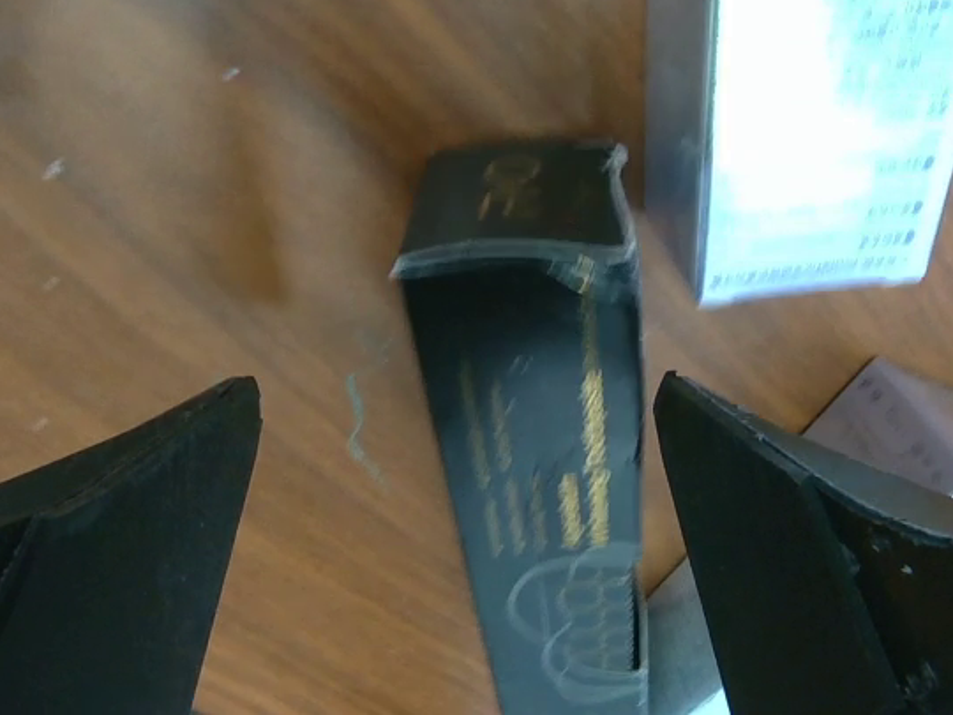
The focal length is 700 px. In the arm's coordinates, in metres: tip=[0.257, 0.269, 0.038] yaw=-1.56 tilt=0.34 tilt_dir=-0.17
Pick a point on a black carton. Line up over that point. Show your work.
Black carton: pixel (544, 451)
Spot straight below the gripper: (455, 385)
Error right in the picture ≈ 0.016 m
Error up in the picture ≈ -0.002 m
Picture right, in the arm's axes = (cos(yaw), sin(yaw)) = (cos(-1.56), sin(-1.56)) = (0.011, -1.000)
Picture up, in the arm's axes = (-sin(yaw), cos(yaw)) = (1.000, 0.011)
Move = error right × picture right + error up × picture up = 0.016 × (0.011, -1.000) + (-0.002) × (1.000, 0.011) = (-0.002, -0.016) m
Target = tip + move = (0.257, 0.269) + (-0.002, -0.016) = (0.255, 0.253) m
Distance to move = √((-0.002)² + (-0.016)²) = 0.016 m
Lined up to begin with (within 0.02 m)? 0.016 < 0.02, so yes
